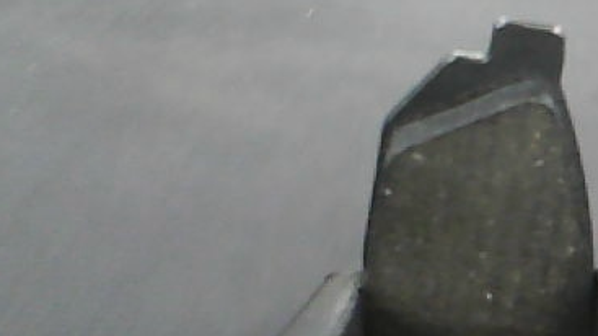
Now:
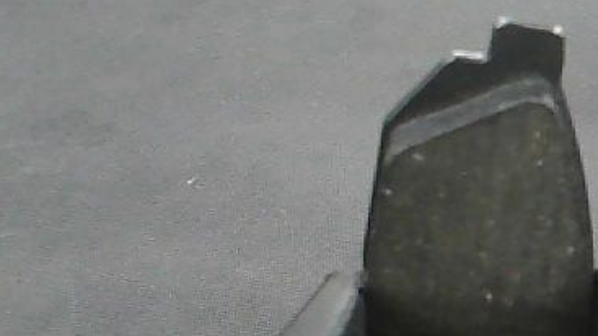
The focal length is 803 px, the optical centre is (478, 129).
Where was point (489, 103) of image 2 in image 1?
moved
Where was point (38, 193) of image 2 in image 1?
[200, 18]
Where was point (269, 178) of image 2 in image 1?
[365, 10]
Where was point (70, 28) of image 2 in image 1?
out of view
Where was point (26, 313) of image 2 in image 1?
[215, 78]
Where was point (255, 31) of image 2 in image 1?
out of view
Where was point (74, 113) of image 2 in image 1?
out of view
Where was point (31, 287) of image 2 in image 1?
[214, 65]
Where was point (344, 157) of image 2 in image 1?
out of view
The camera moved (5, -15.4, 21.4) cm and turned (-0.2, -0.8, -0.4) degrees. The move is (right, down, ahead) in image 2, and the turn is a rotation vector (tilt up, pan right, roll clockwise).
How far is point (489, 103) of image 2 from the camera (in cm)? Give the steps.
In image 1: it moved, so can't triangulate
Depth by eye ~ 12.8 cm
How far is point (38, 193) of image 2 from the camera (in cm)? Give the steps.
In image 1: (200, 18)
Lens distortion: small
Without the rotation = (200, 18) rotated by (0.2, 0.8, 0.4) degrees = (213, 14)
Shift in y = 14 - 193 = -179 px
Pixels from centre = 14 - 129 = -115 px
Depth = (focal length * move down - pixels from centre * move ahead) / shift = (803 * (-15.4) - (-115) * 21.4) / (-179) = (-12366.2 - (-2461)) / (-179) = -9905.2 / (-179) = 55.3 cm
